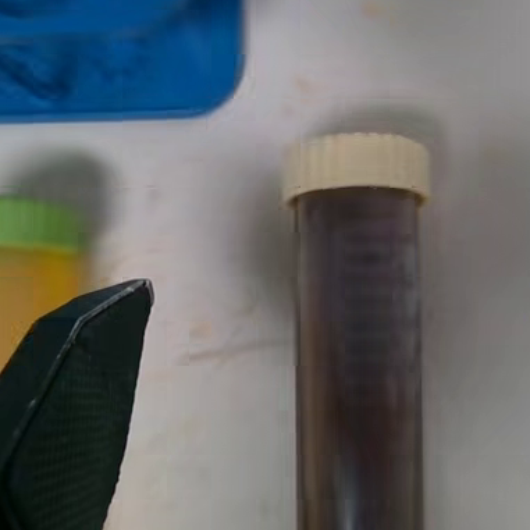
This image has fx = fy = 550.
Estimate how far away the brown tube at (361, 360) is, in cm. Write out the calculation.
True size ≈ 2.7 cm
Opposite edges: (295, 360), (420, 360)
Apparent size = 420 - 295 = 125 px
Depth = focal length * true size / apparent size = 550 * 2.7 / 125 = 11.9 cm
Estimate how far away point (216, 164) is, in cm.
14.5
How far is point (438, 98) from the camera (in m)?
0.141
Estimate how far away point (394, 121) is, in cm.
14.2
